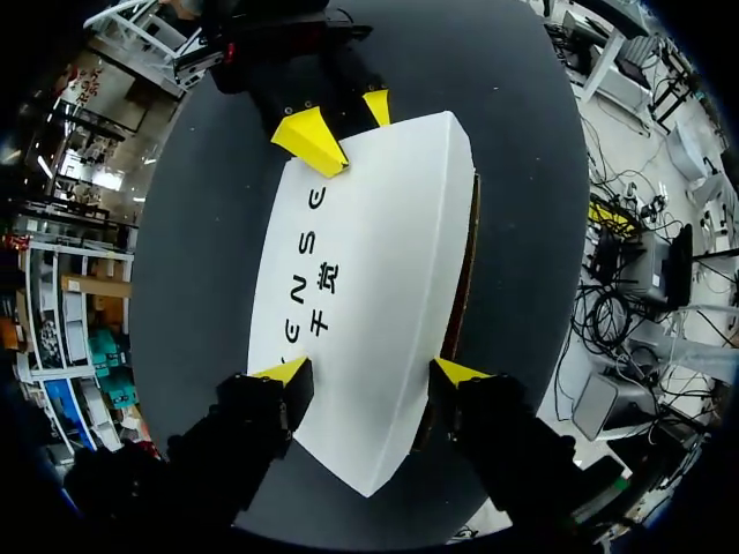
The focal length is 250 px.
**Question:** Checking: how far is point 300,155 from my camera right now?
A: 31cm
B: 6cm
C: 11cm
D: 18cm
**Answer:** C: 11cm

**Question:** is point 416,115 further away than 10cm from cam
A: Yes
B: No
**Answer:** A: Yes

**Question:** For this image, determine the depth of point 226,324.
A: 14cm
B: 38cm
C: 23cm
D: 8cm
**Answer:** C: 23cm

